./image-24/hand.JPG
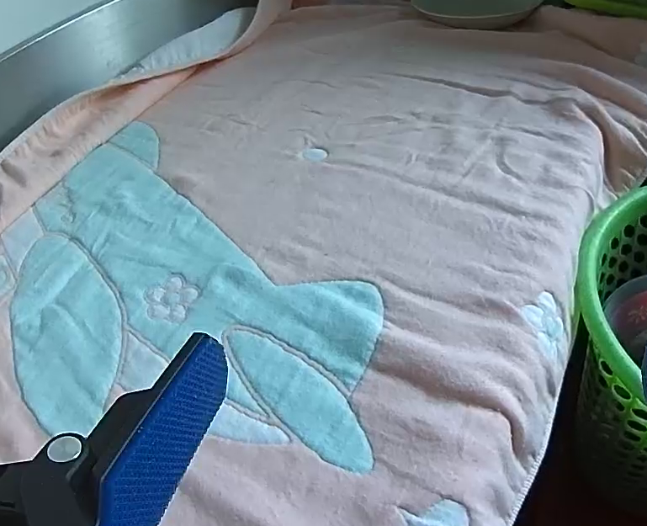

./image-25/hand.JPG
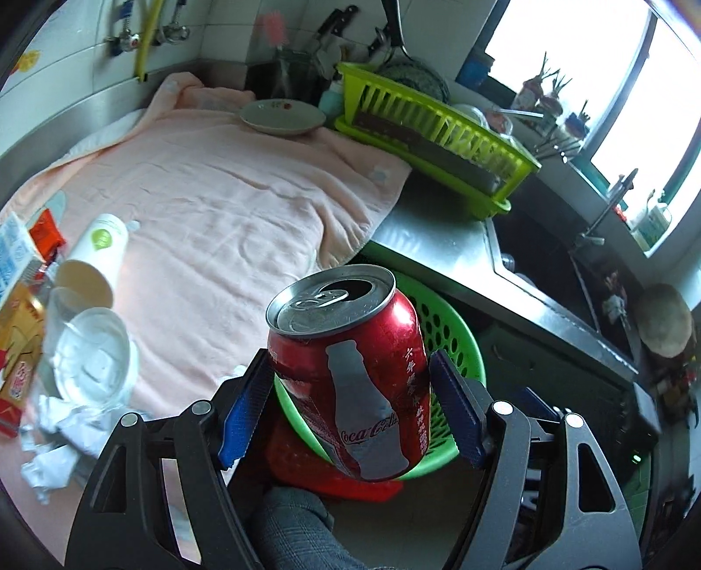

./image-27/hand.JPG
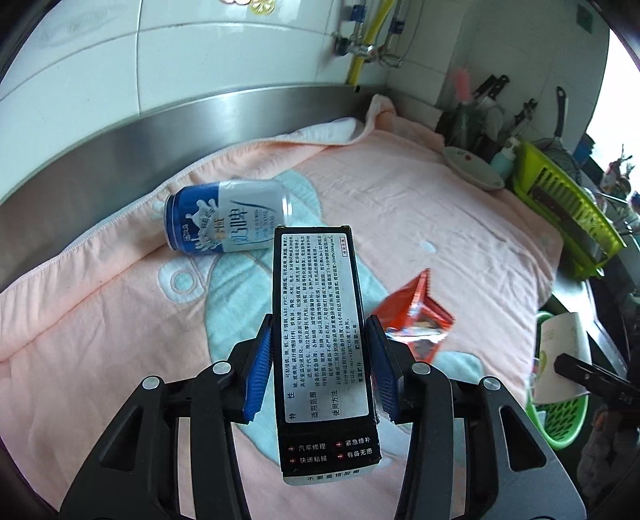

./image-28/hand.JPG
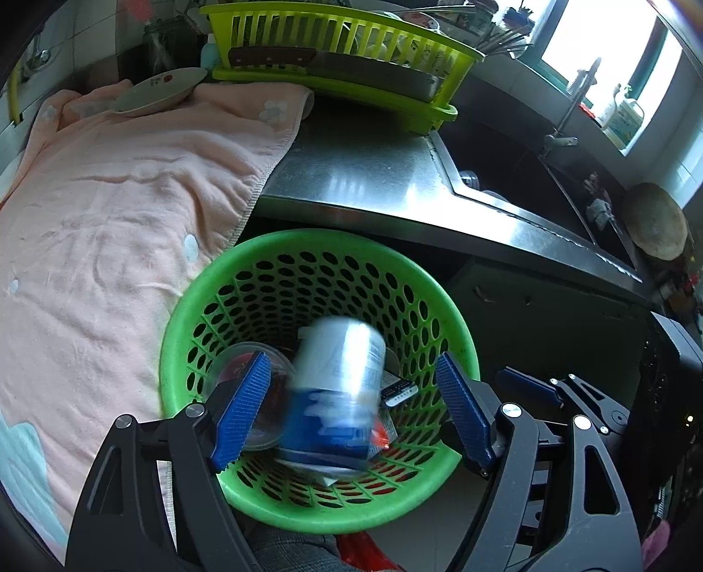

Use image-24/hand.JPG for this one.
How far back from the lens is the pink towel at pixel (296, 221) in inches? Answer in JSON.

{"answer_in": 14.0}

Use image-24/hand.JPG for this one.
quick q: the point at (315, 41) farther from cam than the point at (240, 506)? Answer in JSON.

{"answer": true}

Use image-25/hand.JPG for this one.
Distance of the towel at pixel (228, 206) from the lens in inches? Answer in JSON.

{"answer_in": 11.7}

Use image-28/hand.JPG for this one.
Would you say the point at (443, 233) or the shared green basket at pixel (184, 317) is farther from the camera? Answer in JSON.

{"answer": "point at (443, 233)"}

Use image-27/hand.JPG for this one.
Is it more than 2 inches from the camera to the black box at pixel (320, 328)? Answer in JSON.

{"answer": true}

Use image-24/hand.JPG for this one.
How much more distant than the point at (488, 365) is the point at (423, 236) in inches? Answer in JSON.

{"answer_in": 3.1}

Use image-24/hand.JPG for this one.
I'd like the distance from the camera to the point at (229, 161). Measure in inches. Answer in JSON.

{"answer_in": 16.7}

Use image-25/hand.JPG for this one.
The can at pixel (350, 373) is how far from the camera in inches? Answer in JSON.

{"answer_in": 3.4}

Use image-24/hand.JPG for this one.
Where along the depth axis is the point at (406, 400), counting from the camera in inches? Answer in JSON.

{"answer_in": 9.6}

